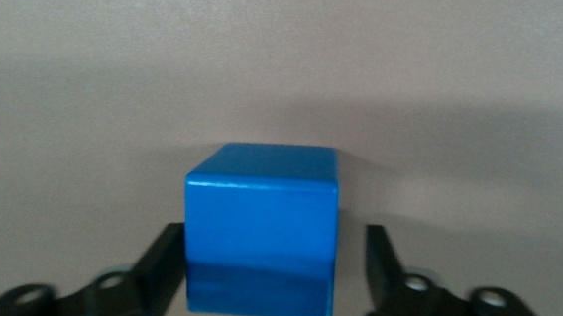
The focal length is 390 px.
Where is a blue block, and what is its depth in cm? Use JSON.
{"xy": [261, 201], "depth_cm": 12.4}
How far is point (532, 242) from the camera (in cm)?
16.8
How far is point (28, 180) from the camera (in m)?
0.181
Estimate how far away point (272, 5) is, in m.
0.164
